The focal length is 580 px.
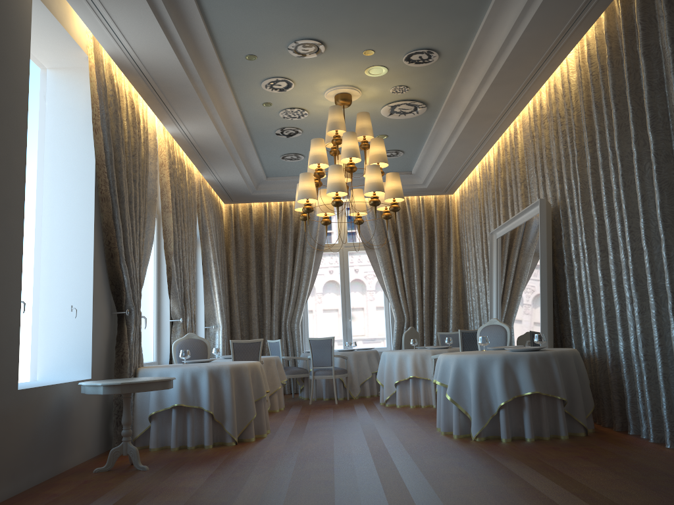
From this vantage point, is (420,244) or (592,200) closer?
(592,200)

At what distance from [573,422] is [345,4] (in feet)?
15.5

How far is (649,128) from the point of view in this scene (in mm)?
5020

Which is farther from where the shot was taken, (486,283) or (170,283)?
(486,283)

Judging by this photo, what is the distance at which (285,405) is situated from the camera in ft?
32.2

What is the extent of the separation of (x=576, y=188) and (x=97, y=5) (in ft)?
17.4

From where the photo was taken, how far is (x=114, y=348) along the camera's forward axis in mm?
6438

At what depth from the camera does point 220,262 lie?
11413 mm

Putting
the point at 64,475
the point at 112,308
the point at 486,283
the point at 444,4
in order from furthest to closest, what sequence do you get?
the point at 486,283 > the point at 112,308 > the point at 444,4 > the point at 64,475

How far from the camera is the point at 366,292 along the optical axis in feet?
63.0

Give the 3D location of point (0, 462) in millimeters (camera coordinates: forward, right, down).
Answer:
(4154, -2396, 1496)

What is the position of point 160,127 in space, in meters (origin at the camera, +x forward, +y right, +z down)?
(8.39, -2.54, -1.79)

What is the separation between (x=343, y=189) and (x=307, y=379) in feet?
16.2

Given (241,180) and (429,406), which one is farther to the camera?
(241,180)

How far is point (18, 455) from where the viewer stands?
173 inches

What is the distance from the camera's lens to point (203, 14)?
5.84 m

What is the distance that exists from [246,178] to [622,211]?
702 centimetres

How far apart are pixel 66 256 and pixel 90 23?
2.28 meters

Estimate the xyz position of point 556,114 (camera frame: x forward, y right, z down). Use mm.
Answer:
(7147, 2688, -1688)

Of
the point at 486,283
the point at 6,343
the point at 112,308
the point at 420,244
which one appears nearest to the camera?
the point at 6,343

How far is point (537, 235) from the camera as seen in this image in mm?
7335

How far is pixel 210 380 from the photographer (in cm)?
611

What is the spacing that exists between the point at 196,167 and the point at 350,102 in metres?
3.39
